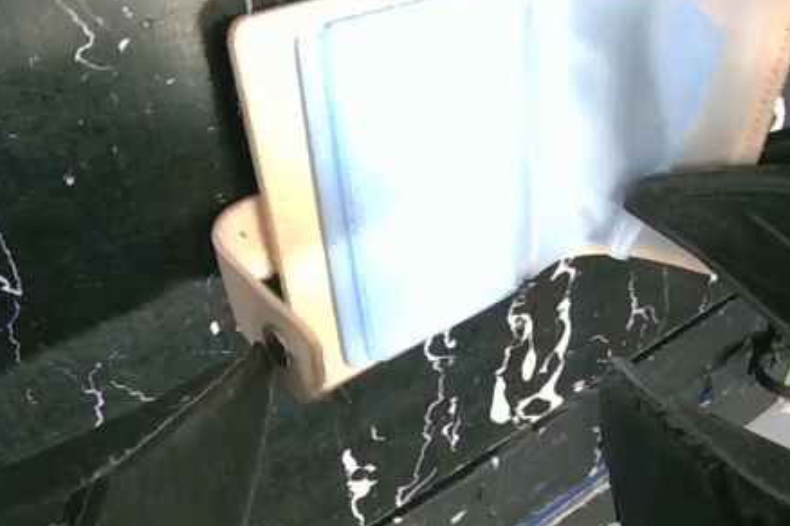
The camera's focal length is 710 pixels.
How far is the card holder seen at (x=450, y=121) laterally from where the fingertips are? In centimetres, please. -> Right 0.4 cm.
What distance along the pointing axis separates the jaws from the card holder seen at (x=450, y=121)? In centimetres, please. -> Around 6.5 cm.
